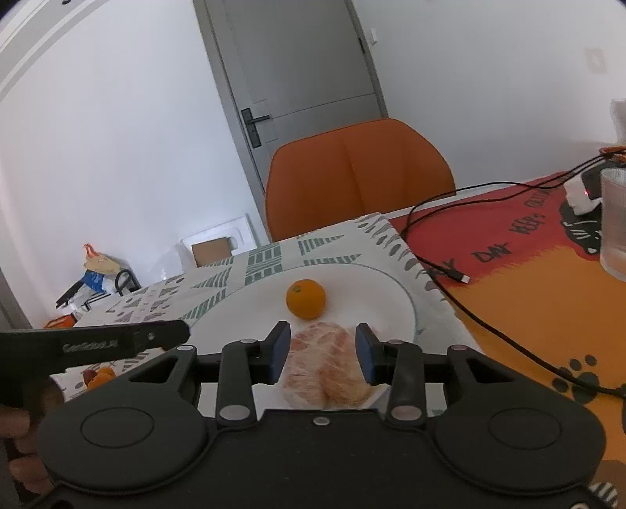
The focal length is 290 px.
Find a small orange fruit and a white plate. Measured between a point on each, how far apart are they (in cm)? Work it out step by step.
Small orange fruit: at (305, 299), depth ≈ 26.3 cm
White plate: at (362, 294), depth ≈ 25.5 cm
Gap in the image plane ≈ 5.1 cm
Depth gap = 26.3 − 25.5 = 0.8 cm
Distance = √(gap in the image plane² + depth gap²) = √(5.1² + 0.8²) = 5.2 cm
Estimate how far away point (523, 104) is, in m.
0.540
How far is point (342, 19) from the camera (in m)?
1.260
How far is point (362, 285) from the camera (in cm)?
25.9
